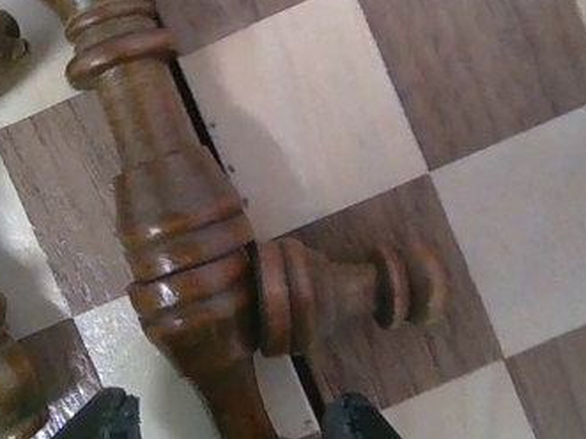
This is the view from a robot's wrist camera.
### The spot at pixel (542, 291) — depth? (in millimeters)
Roughly 109 mm from the viewpoint.

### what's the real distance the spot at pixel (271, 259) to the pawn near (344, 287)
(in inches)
approx 0.4 in

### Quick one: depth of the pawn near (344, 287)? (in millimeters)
The depth is 95 mm.

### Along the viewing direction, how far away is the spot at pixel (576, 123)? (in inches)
The spot at pixel (576, 123) sits about 4.2 in away.

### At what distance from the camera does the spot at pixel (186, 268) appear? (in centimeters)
Roughly 8.8 cm from the viewpoint.

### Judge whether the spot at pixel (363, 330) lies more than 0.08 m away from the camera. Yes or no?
Yes

